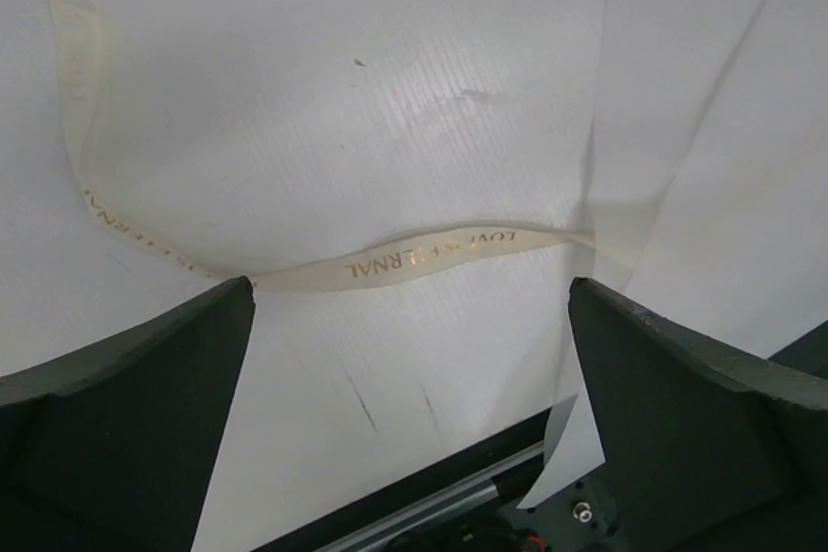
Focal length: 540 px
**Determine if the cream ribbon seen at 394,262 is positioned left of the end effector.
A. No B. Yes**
B. Yes

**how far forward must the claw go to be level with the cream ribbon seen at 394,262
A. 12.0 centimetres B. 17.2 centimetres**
A. 12.0 centimetres

